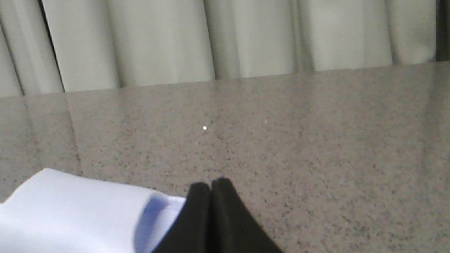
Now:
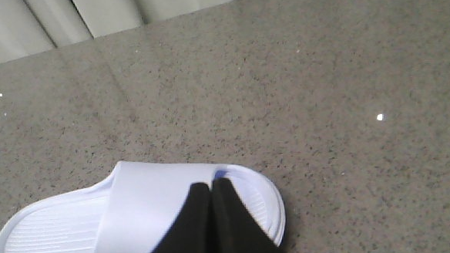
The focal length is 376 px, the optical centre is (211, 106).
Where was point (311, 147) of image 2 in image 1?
[266, 200]
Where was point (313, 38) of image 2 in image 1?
[282, 113]
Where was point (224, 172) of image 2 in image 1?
[164, 204]
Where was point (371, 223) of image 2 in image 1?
out of view
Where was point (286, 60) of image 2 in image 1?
[252, 127]
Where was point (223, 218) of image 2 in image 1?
on the gripper
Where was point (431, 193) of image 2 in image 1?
out of view
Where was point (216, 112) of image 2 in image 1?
[171, 160]
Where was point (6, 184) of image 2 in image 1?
out of view
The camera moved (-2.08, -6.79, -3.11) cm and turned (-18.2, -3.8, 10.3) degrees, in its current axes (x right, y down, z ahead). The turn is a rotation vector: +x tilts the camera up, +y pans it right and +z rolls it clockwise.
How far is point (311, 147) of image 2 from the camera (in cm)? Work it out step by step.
Match in image 1: (266, 200)
Lens distortion: small
Corrected for the turn = (266, 200) rotated by (18.2, 3.8, -10.3) degrees = (295, 66)
Parallax in y = 66 − 147 = -81 px
Pixels from centre = 66 − 106 = -40 px
Depth = (focal length × move down − pixels from centre × move ahead) ÷ parallax = (376 × (-6.79) − (-40) × (-3.11)) ÷ (-81) = (-2553.04 − 124.4) ÷ (-81) = -2677.44 ÷ (-81) = 33.1 cm
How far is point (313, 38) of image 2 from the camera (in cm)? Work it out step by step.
Match in image 1: (282, 113)
Lens distortion: small
Corrected for the turn = (282, 113) rotated by (18.2, 3.8, -10.3) degrees = (302, -27)
Parallax in y = -27 − 38 = -65 px
Pixels from centre = -27 − 106 = -133 px
Depth = (focal length × move down − pixels from centre × move ahead) ÷ parallax = (376 × (-6.79) − (-133) × (-3.11)) ÷ (-65) = (-2553.04 − 413.63) ÷ (-65) = -2966.67 ÷ (-65) = 45.6 cm
